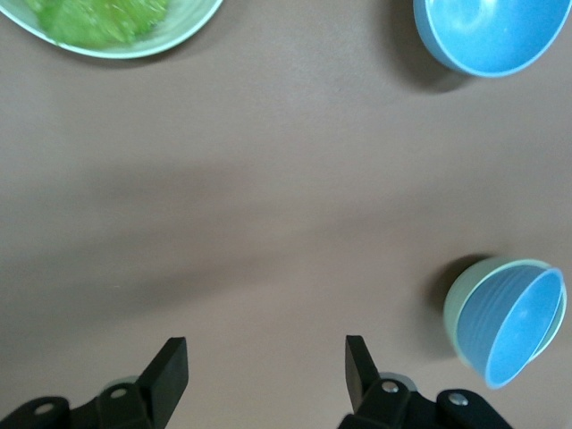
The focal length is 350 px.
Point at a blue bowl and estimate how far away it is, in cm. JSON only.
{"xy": [519, 323], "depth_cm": 37.7}
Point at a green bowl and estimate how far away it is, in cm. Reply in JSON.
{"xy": [457, 310], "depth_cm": 34.8}
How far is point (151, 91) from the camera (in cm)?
29.2
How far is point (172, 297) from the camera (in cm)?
34.3
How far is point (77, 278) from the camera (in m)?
0.320
